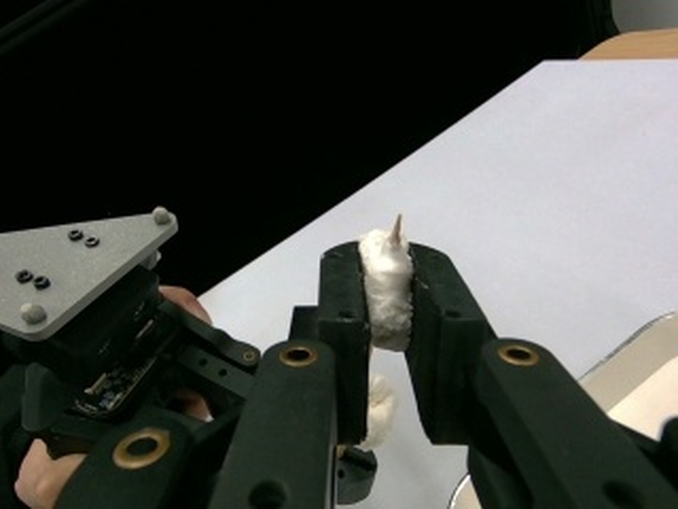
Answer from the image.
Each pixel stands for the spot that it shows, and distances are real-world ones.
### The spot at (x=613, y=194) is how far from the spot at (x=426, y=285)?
Approximately 27.0 centimetres.

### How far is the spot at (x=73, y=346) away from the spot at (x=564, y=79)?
That's roughly 48.9 centimetres.

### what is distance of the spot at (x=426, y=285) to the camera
That's 8.8 centimetres.

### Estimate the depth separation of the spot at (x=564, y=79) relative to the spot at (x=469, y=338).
It's 38.5 centimetres deeper.

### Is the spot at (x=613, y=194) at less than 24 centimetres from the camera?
no

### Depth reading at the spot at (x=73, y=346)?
Estimated at 15.0 centimetres.

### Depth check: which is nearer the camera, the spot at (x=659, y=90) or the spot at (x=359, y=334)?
The spot at (x=359, y=334) is nearer.

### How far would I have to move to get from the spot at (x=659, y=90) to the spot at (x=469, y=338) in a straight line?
Around 39.7 centimetres, point to point.

